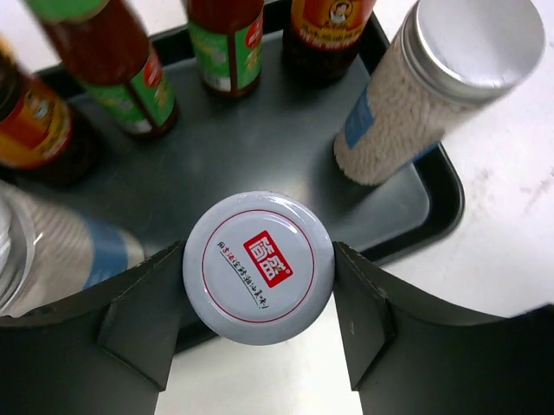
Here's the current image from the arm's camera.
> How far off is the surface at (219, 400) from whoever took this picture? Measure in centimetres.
25 centimeters.
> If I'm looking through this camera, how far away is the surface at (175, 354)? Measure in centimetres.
24 centimeters.
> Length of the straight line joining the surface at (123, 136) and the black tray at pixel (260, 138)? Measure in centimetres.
11 centimeters.
